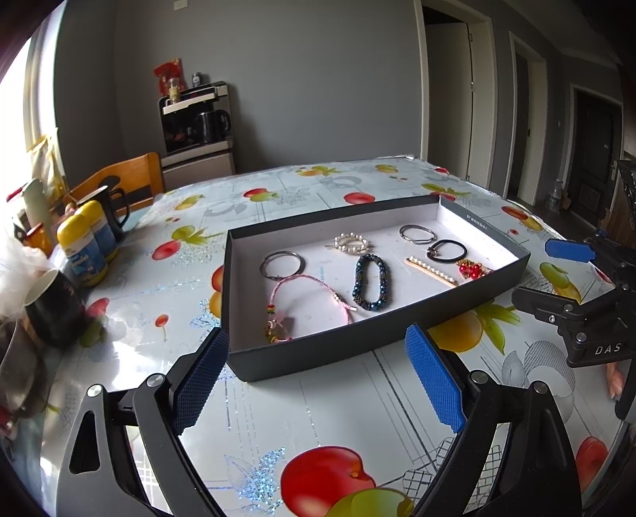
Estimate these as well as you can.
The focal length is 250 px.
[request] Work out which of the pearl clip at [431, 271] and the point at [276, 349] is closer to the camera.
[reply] point at [276, 349]
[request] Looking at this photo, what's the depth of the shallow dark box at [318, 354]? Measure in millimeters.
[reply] 155
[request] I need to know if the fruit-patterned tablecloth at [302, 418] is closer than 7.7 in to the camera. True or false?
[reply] True
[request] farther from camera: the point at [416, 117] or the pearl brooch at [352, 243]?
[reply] point at [416, 117]
